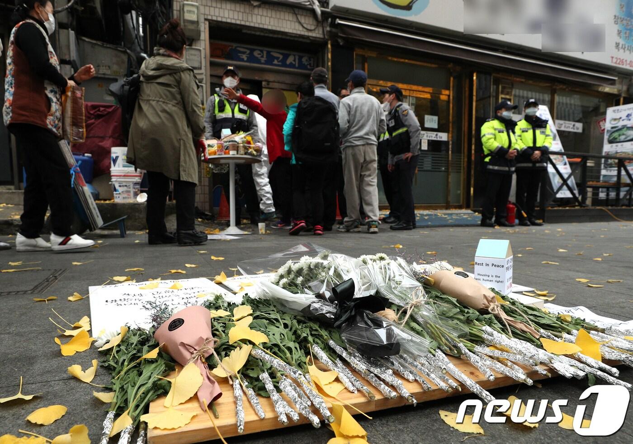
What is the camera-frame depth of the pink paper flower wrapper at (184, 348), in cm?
115.6
